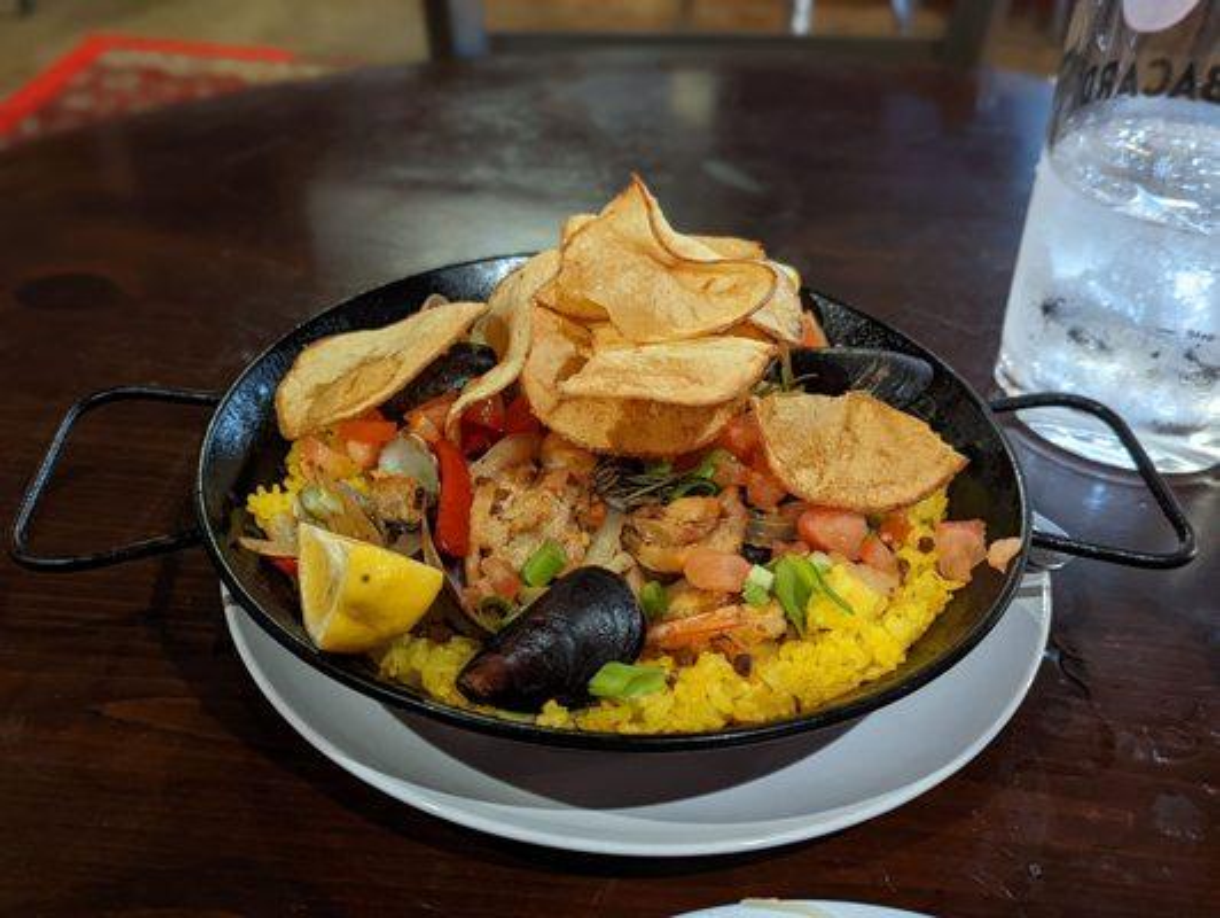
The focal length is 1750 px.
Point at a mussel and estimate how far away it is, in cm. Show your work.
Position in the image: (558, 643)
Opposite edges: (471, 698), (634, 597)
Span in pixels = sqrt((634 - 471)^2 + (698 - 597)^2) = 192 px
Actual span ≈ 5.1 cm
Depth = focal length * actual span / span in pixels = 1750 * 5.1 / 192 = 46.5 cm
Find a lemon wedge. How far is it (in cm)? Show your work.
Position in the image: (358, 590)
Opposite edges: (299, 574), (427, 609)
Span in pixels = sqrt((427 - 299)^2 + (609 - 574)^2) = 133 px
Actual span ≈ 3.5 cm
Depth = focal length * actual span / span in pixels = 1750 * 3.5 / 133 = 46.1 cm
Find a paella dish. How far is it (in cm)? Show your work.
Position in the image: (611, 496)
Opposite edges: (267, 483), (1017, 545)
Span in pixels = sqrt((1017 - 267)^2 + (545 - 483)^2) = 753 px
Actual span ≈ 22.3 cm
Depth = focal length * actual span / span in pixels = 1750 * 22.3 / 753 = 51.8 cm
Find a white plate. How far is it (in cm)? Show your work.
Position in the image: (666, 781)
Opposite edges: (315, 747), (1003, 726)
Span in pixels = sqrt((1003 - 315)^2 + (747 - 726)^2) = 688 px
Actual span ≈ 18.9 cm
Depth = focal length * actual span / span in pixels = 1750 * 18.9 / 688 = 48.1 cm
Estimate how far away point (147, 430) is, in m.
0.63
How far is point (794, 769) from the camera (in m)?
0.48
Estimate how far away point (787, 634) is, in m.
0.50
